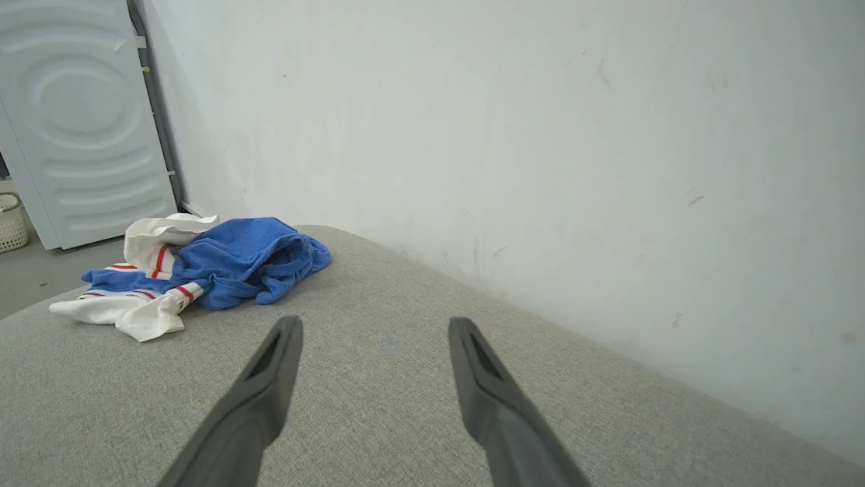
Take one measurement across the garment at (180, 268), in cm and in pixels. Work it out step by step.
Actual span ~ 25.6 cm
Edges: (49, 309), (298, 233)
Span in pixels = sqrt((298 - 49)**2 + (309 - 233)**2) = 260 px
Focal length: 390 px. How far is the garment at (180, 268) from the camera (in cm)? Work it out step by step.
Distance from the camera = focal length * actual span / span in pixels = 390 * 25.6 / 260 = 38.4 cm
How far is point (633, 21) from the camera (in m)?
0.349
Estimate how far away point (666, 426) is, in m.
0.267
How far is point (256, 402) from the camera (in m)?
0.082
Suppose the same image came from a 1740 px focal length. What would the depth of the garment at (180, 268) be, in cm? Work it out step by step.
Distance from the camera = focal length * actual span / span in pixels = 1740 * 25.6 / 260 = 171.3 cm
